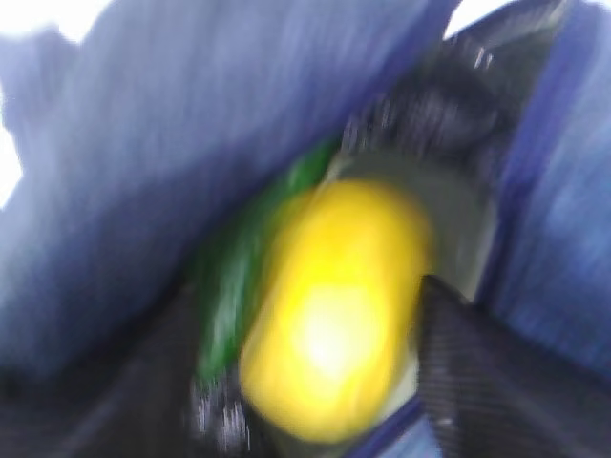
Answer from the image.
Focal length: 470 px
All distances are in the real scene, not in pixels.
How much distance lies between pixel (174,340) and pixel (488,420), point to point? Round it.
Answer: Pixel (174,340) and pixel (488,420) sit about 6cm from each other.
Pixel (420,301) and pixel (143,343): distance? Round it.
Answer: distance from pixel (420,301) to pixel (143,343) is roughly 6cm
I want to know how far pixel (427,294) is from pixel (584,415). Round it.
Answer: The direct distance between pixel (427,294) and pixel (584,415) works out to 4cm.
